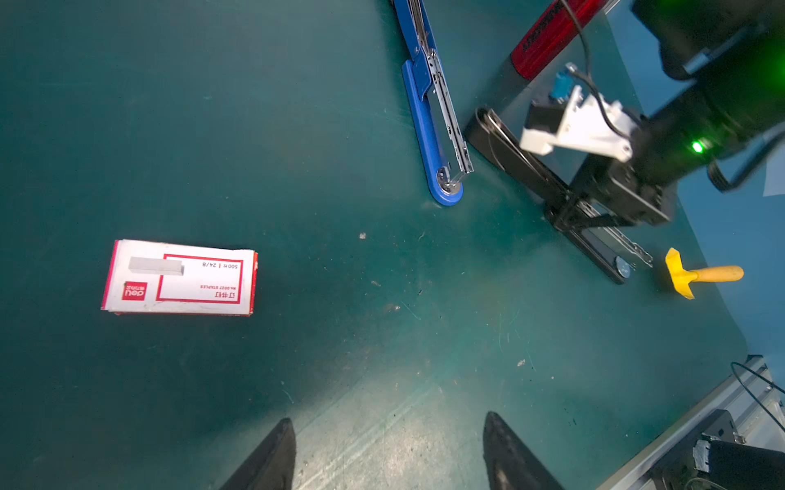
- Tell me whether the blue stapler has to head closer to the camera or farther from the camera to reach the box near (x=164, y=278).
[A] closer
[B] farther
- [A]
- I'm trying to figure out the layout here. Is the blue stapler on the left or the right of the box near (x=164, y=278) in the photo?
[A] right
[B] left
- [A]
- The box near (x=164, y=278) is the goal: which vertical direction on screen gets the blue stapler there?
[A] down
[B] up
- [A]
